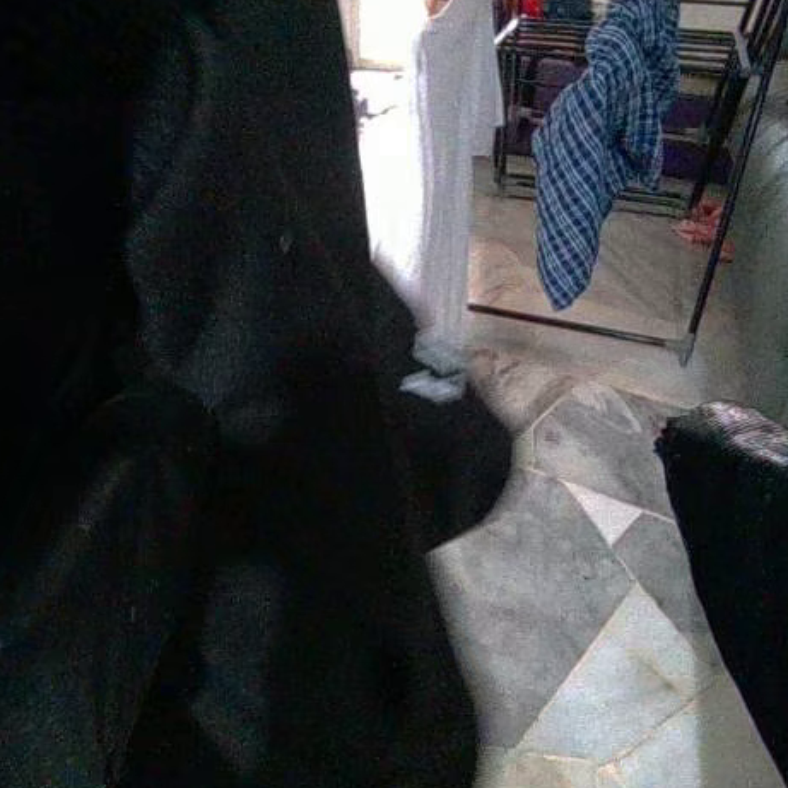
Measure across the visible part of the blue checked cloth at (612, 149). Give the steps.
Real size ~ 17.3 cm
Edges: (536, 134), (662, 159)
Apparent size = sqrt((662 - 536)**2 + (159 - 134)**2) = 128 px
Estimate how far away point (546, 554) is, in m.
1.021
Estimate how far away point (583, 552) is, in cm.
102.2
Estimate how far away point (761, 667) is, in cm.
7.4
